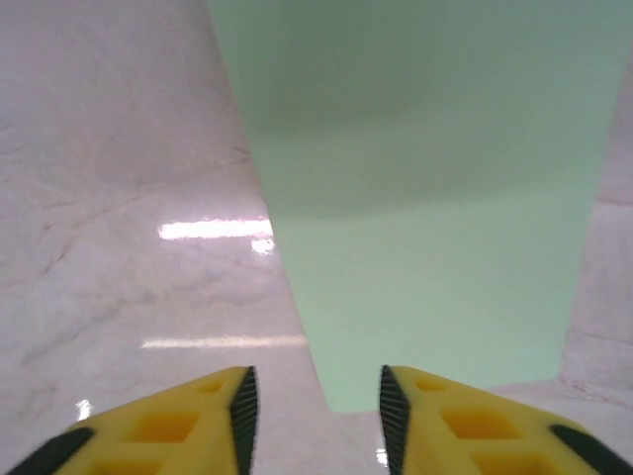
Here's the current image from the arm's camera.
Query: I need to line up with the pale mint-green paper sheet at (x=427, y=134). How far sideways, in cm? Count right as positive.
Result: +3.1
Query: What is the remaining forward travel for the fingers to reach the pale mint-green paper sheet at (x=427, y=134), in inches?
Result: 1.8
